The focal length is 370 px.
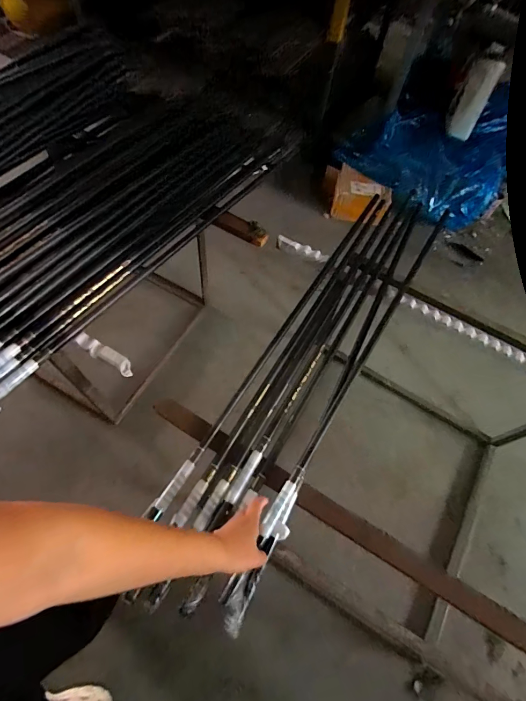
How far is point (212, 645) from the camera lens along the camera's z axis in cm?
103.2

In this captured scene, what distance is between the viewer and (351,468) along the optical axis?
123.3 cm

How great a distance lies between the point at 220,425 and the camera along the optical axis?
67.2 cm

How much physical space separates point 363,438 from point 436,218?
91.0 centimetres

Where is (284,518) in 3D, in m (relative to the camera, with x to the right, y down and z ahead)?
(0.035, 0.275, 0.605)

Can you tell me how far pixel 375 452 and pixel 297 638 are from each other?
576 millimetres

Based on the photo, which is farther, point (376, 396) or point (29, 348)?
point (376, 396)

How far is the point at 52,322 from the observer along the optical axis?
66.9cm

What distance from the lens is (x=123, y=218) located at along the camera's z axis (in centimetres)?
77.1

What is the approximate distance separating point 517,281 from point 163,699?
5.919ft

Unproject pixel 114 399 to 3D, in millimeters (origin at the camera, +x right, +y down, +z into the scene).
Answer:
(-480, 157, 1197)

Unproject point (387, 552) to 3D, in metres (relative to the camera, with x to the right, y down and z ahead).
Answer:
(0.204, 0.330, 0.607)

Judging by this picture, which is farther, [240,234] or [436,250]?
[436,250]

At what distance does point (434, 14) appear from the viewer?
1405mm

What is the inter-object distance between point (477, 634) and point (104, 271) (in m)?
1.277

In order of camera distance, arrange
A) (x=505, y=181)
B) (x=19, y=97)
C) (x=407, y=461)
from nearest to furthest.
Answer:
(x=19, y=97), (x=407, y=461), (x=505, y=181)

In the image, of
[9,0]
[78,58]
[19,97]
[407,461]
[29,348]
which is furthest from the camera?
[9,0]

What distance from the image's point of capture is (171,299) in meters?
1.339

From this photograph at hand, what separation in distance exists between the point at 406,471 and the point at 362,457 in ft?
0.456

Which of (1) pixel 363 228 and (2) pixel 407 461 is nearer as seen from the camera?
(1) pixel 363 228

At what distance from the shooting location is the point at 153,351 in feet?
4.175

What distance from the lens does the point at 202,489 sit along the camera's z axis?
0.629m

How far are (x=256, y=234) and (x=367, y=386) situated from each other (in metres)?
0.713
